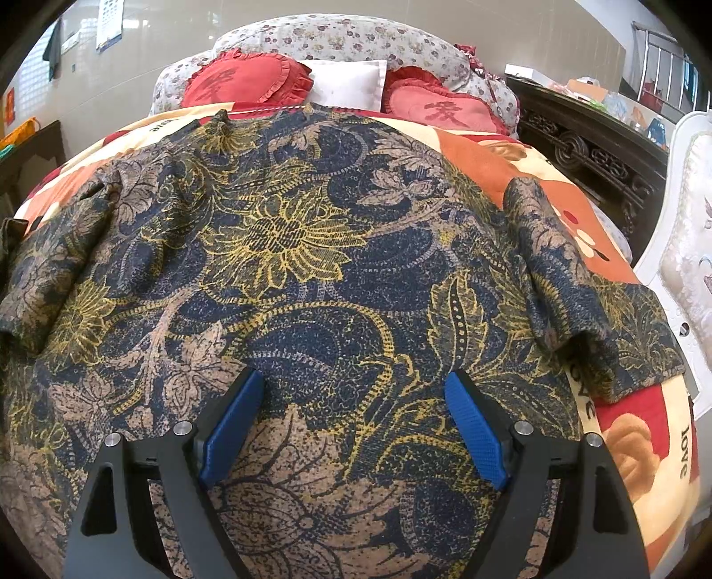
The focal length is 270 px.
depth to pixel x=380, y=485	8.3 centimeters.
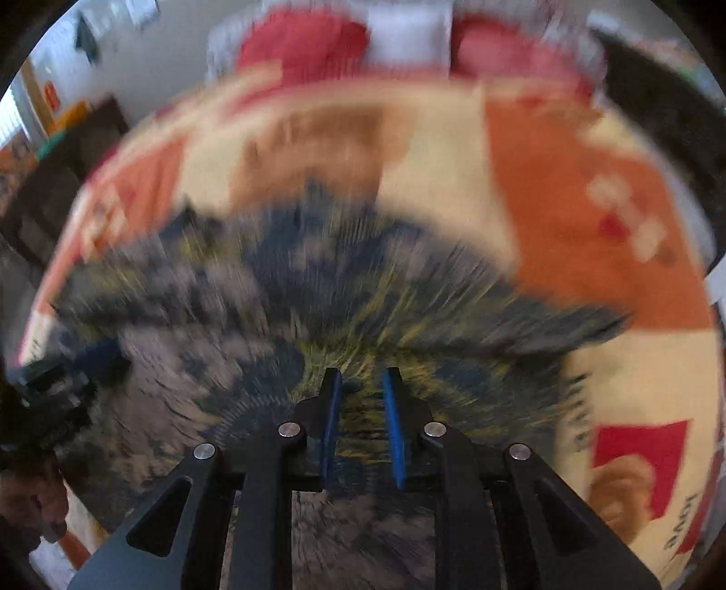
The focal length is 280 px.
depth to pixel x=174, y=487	4.8 centimeters.
